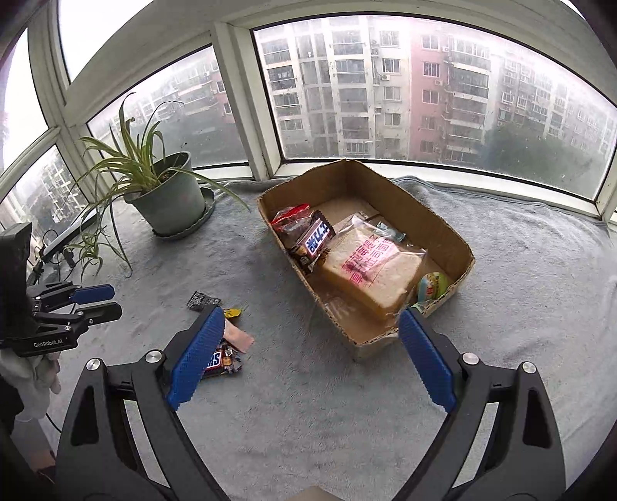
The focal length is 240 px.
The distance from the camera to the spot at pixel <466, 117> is 11.9 in.
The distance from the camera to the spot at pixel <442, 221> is 9.8 in.
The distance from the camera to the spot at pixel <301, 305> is 10.9 in.
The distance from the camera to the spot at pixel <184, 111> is 16.3 in.
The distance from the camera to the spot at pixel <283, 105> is 14.9 in.
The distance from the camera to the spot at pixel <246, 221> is 15.7 in.
